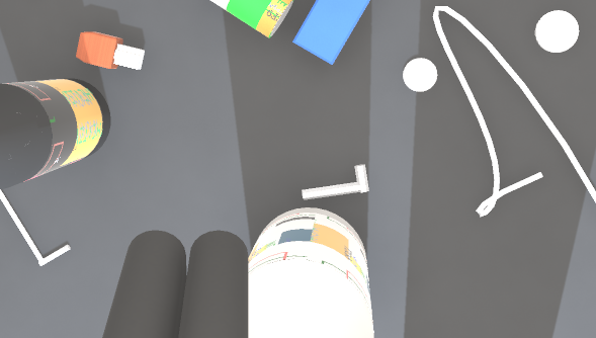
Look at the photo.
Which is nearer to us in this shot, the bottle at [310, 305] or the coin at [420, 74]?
bottle
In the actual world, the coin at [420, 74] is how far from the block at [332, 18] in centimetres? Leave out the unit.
6.1
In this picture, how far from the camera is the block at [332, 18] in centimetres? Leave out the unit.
41.8
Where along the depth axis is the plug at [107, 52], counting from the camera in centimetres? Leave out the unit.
43.0
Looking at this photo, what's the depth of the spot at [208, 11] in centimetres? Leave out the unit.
43.7
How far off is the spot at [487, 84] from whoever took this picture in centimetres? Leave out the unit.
43.4
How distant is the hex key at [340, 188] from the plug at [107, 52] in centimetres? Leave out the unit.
15.7
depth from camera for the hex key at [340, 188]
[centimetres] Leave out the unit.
44.3
